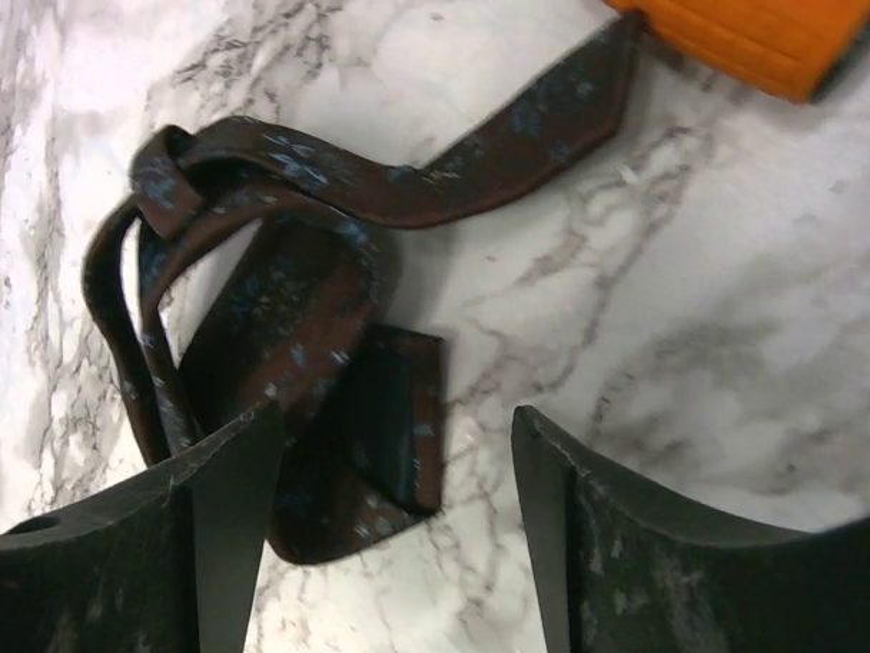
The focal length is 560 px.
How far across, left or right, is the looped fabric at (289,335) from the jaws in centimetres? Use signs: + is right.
-3.3
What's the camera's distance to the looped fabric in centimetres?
17.4
